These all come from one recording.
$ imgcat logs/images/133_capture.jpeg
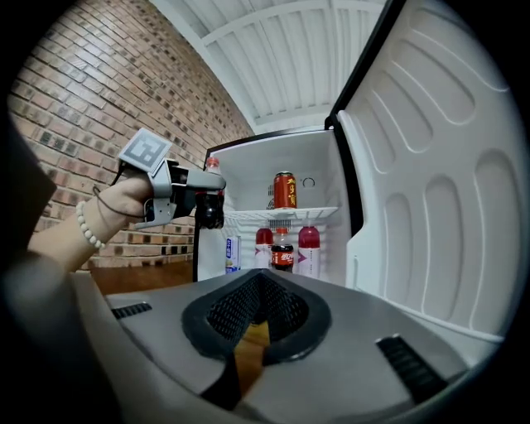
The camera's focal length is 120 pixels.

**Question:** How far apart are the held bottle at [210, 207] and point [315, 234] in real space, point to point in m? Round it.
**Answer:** It's about 0.28 meters.

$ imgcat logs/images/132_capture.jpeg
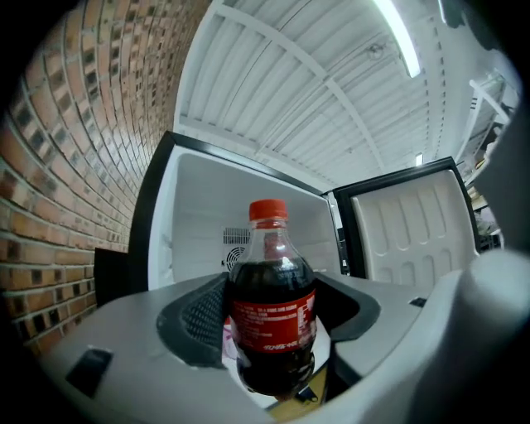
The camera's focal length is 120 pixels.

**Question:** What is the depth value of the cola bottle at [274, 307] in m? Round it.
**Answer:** 0.07 meters.

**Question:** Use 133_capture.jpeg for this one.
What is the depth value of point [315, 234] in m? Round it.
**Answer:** It's roughly 0.34 meters from the lens.

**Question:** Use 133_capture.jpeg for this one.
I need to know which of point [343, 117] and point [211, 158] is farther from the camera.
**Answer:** The more distant is point [211, 158].

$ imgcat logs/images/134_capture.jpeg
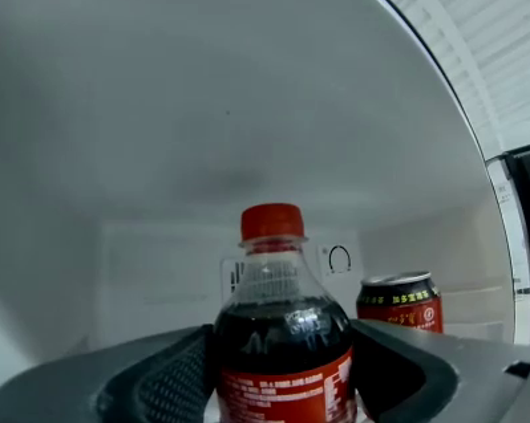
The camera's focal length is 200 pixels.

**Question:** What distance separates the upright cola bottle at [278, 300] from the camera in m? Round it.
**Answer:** It's 0.09 meters away.

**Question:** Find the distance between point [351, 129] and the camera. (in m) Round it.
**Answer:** It's about 0.08 meters away.

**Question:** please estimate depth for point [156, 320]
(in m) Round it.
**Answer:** Around 0.15 meters.

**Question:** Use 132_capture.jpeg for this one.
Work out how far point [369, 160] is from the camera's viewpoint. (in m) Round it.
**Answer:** Close to 2.40 meters.

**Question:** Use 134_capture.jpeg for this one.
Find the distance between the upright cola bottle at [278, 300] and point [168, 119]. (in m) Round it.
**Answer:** It comes to 0.09 meters.

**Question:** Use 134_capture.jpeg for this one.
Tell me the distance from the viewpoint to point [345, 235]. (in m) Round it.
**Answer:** 0.28 meters or so.

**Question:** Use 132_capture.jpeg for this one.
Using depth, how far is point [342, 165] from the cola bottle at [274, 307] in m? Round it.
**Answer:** Around 3.35 meters, point to point.

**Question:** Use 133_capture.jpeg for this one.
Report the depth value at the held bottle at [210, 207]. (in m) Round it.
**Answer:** It's 0.23 meters away.

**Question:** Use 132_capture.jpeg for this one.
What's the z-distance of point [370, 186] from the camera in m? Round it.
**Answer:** Estimated at 0.27 meters.

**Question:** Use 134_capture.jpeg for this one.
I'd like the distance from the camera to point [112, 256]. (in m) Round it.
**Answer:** Looks like 0.15 meters.

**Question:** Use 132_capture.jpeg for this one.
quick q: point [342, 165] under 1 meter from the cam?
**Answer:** No

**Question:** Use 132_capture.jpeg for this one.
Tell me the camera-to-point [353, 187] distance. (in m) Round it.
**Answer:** Maybe 0.30 meters.

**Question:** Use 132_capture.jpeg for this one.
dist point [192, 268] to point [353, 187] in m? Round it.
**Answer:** Best guess: 0.46 meters.

